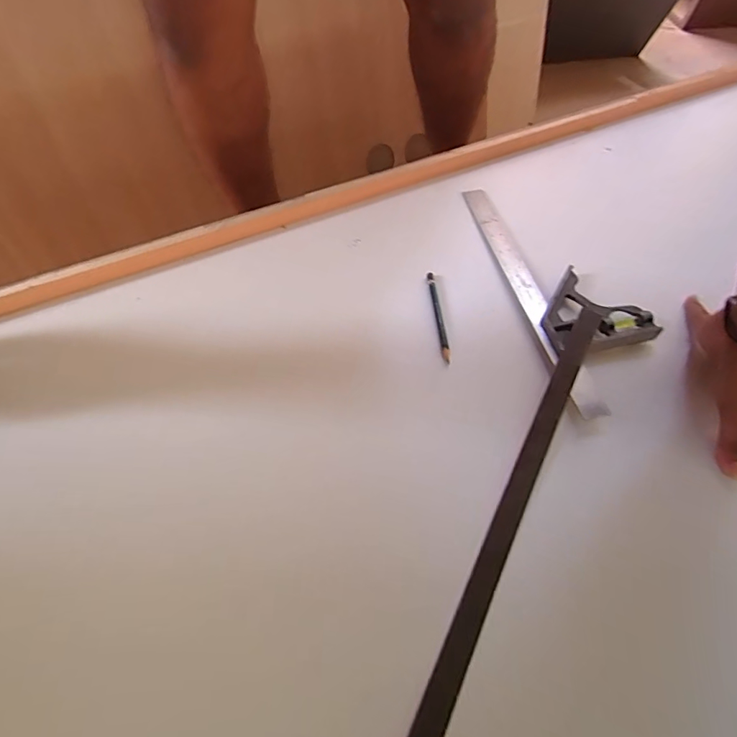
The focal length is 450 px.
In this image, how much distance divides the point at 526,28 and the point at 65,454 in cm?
118.3

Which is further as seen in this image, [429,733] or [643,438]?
[643,438]

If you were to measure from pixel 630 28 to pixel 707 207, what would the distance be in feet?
3.06

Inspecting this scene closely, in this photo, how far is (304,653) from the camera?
410mm

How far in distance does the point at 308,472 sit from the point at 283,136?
0.62 m

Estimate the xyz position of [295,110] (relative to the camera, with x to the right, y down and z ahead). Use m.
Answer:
(-0.127, -0.452, 0.777)

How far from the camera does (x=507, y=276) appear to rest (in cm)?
46.6

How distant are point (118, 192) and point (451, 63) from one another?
0.54 metres

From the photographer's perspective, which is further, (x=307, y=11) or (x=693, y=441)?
(x=307, y=11)

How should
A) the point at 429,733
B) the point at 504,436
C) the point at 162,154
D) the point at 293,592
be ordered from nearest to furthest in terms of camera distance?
the point at 429,733
the point at 504,436
the point at 293,592
the point at 162,154

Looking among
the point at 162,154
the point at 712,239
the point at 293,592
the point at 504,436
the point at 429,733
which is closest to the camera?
the point at 429,733

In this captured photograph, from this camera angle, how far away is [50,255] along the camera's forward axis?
71.0cm

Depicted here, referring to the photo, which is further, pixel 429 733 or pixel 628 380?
pixel 628 380

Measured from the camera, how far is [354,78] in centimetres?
78.4

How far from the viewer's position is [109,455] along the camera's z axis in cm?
42.2

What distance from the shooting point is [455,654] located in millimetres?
298

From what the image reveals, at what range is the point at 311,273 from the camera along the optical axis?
1.597ft

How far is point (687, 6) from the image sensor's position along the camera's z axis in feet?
4.13

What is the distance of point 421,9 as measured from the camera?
1.627ft

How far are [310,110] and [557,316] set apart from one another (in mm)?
605

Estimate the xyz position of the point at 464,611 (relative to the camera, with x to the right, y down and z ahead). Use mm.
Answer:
(66, 167, 312)

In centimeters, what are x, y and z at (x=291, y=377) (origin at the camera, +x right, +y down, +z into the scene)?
(-8.3, 1.0, 48.2)

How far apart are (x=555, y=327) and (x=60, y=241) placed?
743 millimetres
